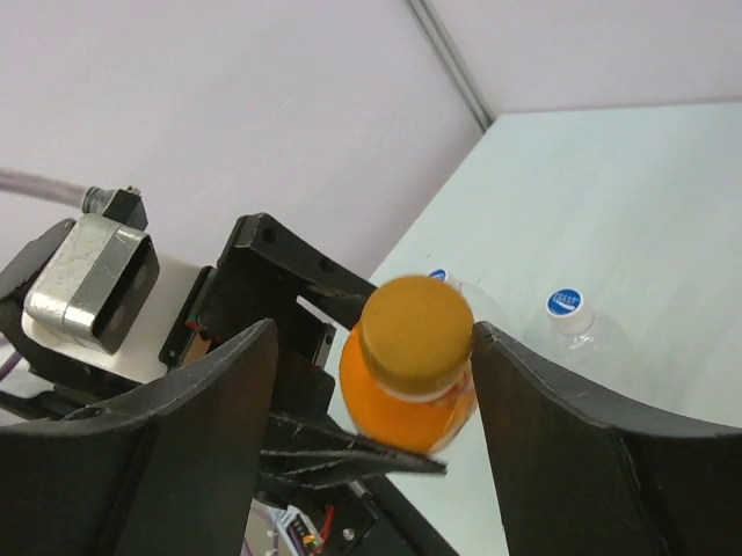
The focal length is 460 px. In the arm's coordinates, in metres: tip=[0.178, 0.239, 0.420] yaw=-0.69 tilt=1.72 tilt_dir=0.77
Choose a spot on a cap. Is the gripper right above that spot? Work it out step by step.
Cap: pixel (415, 319)
Where the gripper would land: (372, 331)
Gap right in the picture ≈ 0.014 m
Gap up in the picture ≈ 0.001 m
Picture right, in the arm's axes = (cos(yaw), sin(yaw)) = (cos(-0.69), sin(-0.69)) = (0.771, -0.637)
Picture up, in the arm's axes = (-sin(yaw), cos(yaw)) = (0.637, 0.771)
Move = gap right × picture right + gap up × picture up = 0.014 × (0.771, -0.637) + 0.001 × (0.637, 0.771) = (0.011, -0.008) m
Goal = tip + move = (0.178, 0.239) + (0.011, -0.008) = (0.189, 0.231) m
Length of the move = √(0.011² + (-0.008)²) = 0.014 m
Lined up (within 0.02 m)? 0.014 < 0.02, so yes
